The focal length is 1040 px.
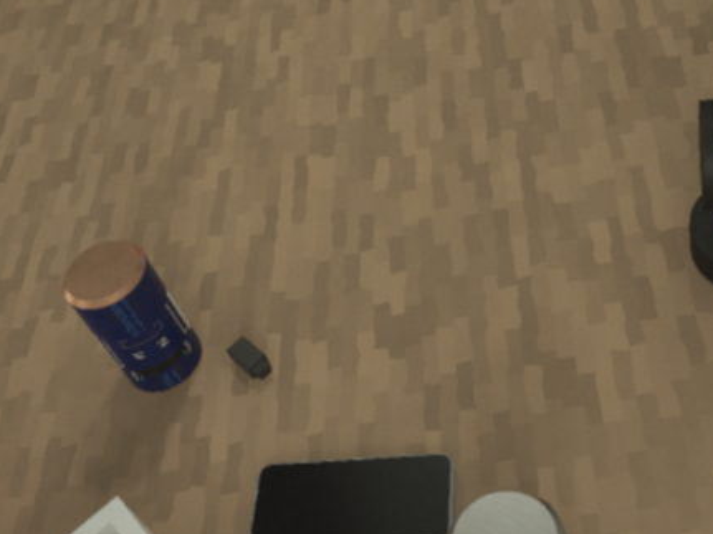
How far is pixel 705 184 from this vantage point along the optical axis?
2.278 ft

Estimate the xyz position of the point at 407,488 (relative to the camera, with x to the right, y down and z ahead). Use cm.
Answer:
(3.6, 15.6, 72.5)

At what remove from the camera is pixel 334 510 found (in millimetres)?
730

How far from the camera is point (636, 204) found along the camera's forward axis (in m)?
0.847

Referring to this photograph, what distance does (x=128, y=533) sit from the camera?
2.241 ft

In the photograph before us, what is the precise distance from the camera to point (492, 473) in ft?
2.378

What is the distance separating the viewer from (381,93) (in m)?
1.019

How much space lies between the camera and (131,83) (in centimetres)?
113.7

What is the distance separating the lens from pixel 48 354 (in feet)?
2.990

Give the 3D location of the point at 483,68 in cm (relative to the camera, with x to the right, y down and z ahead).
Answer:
(12.2, -19.0, 100.4)

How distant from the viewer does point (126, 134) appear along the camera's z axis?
108.2 centimetres
